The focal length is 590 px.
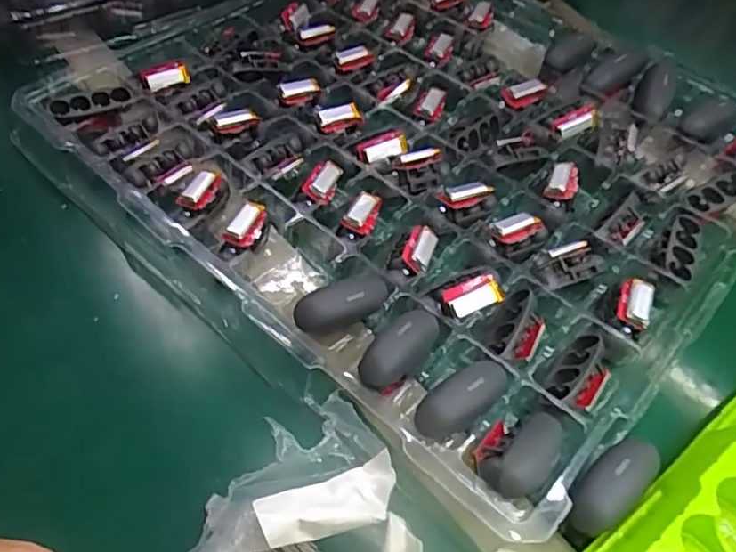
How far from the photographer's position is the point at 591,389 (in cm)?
37.0

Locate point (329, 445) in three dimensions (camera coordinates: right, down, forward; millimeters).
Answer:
(-19, 82, 282)

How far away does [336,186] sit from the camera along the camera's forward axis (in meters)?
0.440

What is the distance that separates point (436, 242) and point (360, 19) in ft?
0.918

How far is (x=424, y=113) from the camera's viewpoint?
1.655 ft

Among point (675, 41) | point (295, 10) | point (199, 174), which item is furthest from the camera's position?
point (675, 41)

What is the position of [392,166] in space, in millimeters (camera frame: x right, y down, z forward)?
(16, -82, 464)

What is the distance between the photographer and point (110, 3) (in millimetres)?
518

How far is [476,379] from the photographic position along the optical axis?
0.325 meters

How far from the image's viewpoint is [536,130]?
51.0 cm

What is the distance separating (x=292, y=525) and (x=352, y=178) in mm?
263

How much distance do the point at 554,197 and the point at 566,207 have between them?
0.046 feet

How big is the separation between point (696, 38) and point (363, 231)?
633 millimetres

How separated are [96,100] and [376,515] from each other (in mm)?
377

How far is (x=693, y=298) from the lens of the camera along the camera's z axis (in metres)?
0.428

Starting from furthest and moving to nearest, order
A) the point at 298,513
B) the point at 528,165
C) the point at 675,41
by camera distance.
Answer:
the point at 675,41, the point at 528,165, the point at 298,513

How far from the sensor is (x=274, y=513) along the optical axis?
251 millimetres

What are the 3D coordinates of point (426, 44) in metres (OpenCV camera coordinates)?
(0.050, -0.211, 0.574)

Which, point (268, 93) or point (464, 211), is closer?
point (464, 211)

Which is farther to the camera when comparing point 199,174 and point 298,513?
point 199,174

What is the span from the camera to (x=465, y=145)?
48.6 centimetres

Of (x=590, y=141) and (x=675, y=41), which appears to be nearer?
(x=590, y=141)

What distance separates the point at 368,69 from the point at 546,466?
368 millimetres
